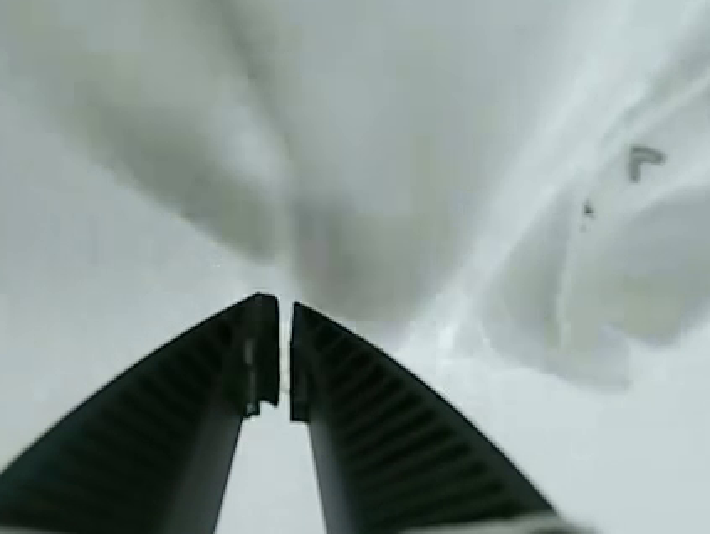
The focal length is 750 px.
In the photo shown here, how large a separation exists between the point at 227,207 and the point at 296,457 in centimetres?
6.6

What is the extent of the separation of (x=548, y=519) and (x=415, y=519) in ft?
0.046

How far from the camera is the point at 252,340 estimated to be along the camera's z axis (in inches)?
4.76

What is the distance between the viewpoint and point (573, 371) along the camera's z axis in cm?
15.6

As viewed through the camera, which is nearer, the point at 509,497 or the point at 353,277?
the point at 509,497

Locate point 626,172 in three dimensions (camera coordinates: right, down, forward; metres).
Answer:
(0.046, -0.016, 0.130)

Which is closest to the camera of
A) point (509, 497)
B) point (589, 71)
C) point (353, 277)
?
point (509, 497)

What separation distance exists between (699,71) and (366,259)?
0.211 ft

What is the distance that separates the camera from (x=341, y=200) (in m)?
0.138

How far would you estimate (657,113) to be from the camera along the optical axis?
12.3 centimetres

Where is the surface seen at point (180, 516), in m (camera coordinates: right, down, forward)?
(-0.020, 0.029, 0.090)

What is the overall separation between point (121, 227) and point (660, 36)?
101mm

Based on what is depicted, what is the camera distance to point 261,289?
151 mm

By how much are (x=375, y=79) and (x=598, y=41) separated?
0.035 metres

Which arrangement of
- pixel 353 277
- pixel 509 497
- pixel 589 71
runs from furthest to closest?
pixel 353 277
pixel 589 71
pixel 509 497

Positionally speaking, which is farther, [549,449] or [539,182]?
[549,449]

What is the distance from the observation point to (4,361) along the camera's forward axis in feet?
0.557

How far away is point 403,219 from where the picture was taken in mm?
139

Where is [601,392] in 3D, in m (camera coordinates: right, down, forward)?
(0.050, 0.025, 0.158)

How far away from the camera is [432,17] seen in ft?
0.384

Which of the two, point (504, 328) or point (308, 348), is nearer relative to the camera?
point (308, 348)

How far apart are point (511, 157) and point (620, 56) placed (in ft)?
0.077

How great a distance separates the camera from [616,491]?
17.3 centimetres
